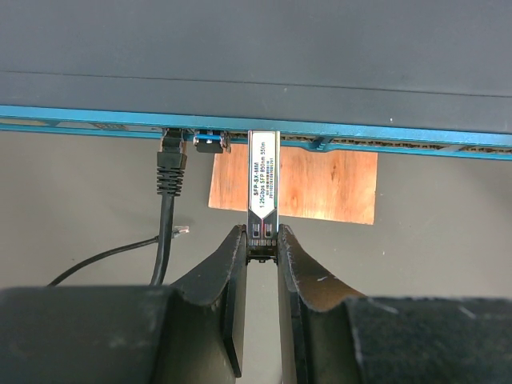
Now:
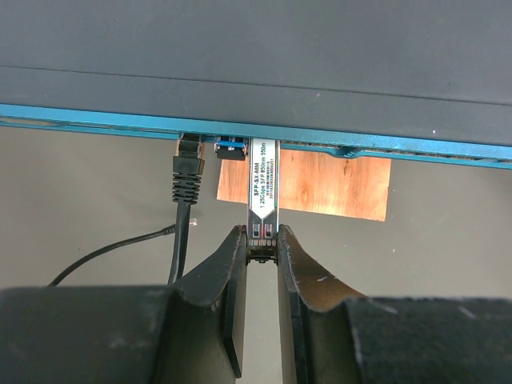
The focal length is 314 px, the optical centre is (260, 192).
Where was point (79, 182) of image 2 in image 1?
[74, 193]
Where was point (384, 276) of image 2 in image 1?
[375, 279]
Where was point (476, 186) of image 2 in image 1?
[460, 188]
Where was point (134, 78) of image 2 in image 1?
[118, 79]
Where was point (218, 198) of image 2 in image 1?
[210, 205]
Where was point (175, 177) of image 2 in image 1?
[159, 171]
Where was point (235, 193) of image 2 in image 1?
[226, 200]
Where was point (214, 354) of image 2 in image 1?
on the gripper
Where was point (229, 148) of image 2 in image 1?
[207, 141]
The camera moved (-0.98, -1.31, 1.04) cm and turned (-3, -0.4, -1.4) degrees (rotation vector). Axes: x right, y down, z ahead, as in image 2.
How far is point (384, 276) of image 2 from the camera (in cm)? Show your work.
In image 1: (375, 279)
Lens distortion: small
Corrected for the turn = (375, 279) rotated by (3, 0.4, 1.4) degrees = (374, 264)
Shift in y = 264 − 276 = -12 px
Pixels from centre = 264 − 192 = 72 px
Depth = (focal length × move down − pixels from centre × move ahead) / shift = (314 × (-1.31) − 72 × 1.04) / (-12) = (-411.34 − 74.88) / (-12) = -486.22 / (-12) = 40.5 cm
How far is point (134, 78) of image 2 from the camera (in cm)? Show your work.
In image 1: (118, 79)
Lens distortion: small
Corrected for the turn = (118, 79) rotated by (3, 0.4, 1.4) degrees = (121, 57)
Shift in y = 57 − 78 = -21 px
Pixels from centre = 57 − 192 = -135 px
Depth = (focal length × move down − pixels from centre × move ahead) / shift = (314 × (-1.31) − (-135) × 1.04) / (-21) = (-411.34 − (-140.4)) / (-21) = -270.94 / (-21) = 12.9 cm
